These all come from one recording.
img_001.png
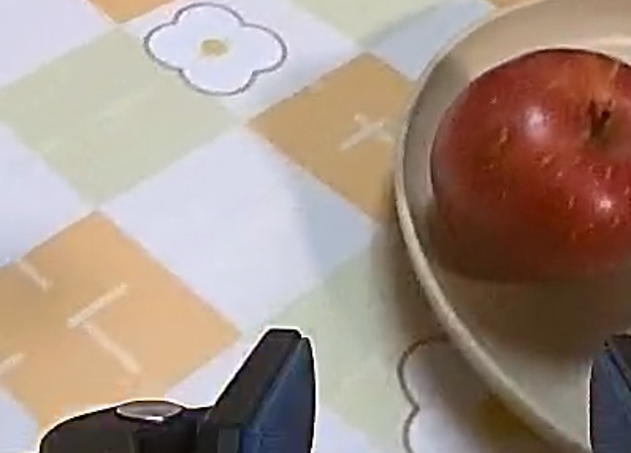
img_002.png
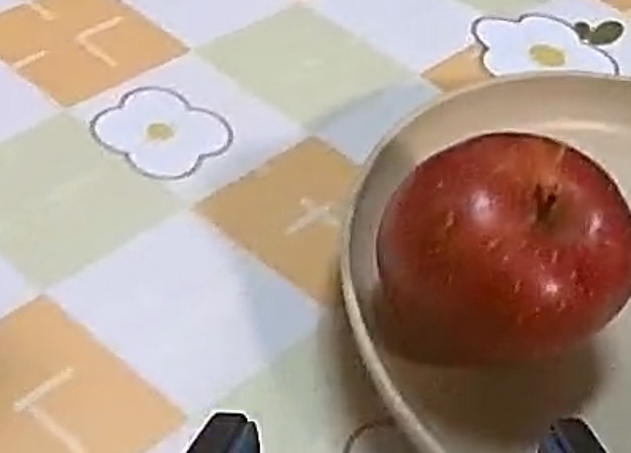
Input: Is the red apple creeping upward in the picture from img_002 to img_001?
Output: Yes.
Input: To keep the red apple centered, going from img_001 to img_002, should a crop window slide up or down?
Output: Down.
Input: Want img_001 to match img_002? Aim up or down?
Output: Up.
